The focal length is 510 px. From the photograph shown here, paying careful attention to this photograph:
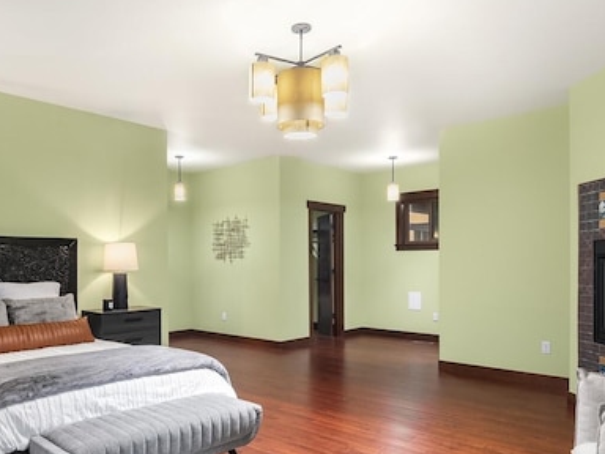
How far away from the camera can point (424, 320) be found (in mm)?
7891

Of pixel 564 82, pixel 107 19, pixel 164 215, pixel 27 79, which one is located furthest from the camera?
pixel 164 215

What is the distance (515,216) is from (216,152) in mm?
3576

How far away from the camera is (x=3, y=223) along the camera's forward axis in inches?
162

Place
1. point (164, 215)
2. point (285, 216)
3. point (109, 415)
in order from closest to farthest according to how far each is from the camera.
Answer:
point (109, 415)
point (164, 215)
point (285, 216)

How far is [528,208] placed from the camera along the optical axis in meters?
5.47

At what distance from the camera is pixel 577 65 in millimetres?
4222

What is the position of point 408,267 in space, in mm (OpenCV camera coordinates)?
(1580, 629, 8080)

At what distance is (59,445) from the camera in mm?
2126

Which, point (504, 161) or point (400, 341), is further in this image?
point (400, 341)

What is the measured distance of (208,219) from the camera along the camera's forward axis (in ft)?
26.1

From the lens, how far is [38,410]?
230 centimetres

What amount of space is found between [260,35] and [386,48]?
887 mm

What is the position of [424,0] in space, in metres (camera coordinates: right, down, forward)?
(0.65, -1.23, 3.04)

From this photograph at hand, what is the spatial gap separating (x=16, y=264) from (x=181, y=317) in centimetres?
411

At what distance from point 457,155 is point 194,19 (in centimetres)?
375

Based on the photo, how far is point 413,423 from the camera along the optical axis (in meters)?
3.90

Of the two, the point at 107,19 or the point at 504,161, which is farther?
the point at 504,161

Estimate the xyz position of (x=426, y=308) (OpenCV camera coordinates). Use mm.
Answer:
(1802, 1223, 7884)

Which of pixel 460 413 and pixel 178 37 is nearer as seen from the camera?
pixel 178 37

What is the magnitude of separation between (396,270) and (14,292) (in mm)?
5764

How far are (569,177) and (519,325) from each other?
150 centimetres

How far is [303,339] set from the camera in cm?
734
